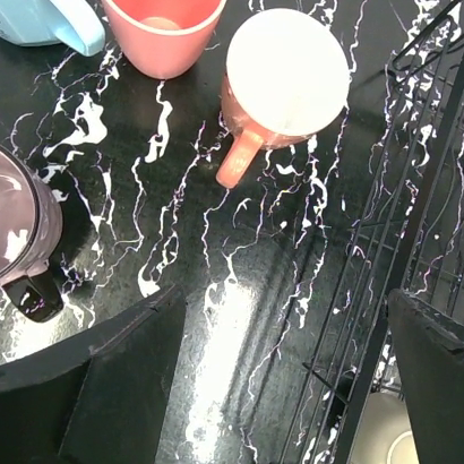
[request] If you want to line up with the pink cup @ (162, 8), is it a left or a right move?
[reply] left
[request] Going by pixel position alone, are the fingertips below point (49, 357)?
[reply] no
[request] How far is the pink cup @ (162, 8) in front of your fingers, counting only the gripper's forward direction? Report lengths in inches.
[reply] 10.8 in
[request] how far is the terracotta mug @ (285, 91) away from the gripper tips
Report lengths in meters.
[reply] 0.175 m
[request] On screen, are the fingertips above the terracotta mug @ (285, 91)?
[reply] no
